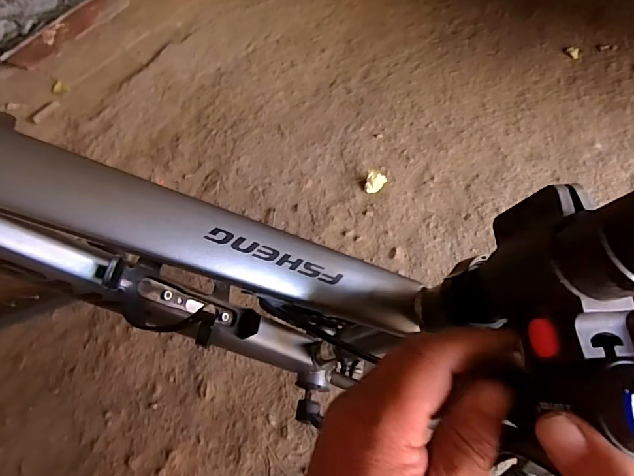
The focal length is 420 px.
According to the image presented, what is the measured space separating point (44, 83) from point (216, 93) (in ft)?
1.684

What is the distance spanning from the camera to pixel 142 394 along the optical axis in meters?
0.772

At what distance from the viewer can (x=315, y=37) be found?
125.8 centimetres

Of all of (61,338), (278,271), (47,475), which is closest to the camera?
(278,271)

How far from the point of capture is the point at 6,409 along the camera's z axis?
2.494 ft

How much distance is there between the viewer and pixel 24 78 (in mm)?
1192

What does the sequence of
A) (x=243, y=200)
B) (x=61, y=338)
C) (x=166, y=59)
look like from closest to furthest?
(x=61, y=338), (x=243, y=200), (x=166, y=59)

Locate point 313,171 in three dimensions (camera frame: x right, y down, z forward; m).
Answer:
(-0.010, -0.169, 1.045)

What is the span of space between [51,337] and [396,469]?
2.819 feet

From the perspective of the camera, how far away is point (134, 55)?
1.262 meters

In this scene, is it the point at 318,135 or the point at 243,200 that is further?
the point at 318,135

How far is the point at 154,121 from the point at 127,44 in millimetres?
373

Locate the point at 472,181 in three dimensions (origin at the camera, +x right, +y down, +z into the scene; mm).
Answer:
(376, -139, 1021)

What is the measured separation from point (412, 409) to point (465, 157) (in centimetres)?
102.0

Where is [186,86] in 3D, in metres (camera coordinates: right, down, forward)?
(-0.383, -0.445, 1.201)

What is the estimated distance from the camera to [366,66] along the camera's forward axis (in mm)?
1232

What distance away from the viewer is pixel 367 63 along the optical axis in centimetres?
123.1

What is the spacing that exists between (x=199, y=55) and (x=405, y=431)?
1322 millimetres

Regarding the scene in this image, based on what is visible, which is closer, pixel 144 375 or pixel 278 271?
pixel 278 271

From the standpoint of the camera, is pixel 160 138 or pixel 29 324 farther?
pixel 160 138

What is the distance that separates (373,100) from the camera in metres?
1.184

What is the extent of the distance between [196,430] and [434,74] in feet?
3.581

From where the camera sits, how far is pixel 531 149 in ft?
3.473
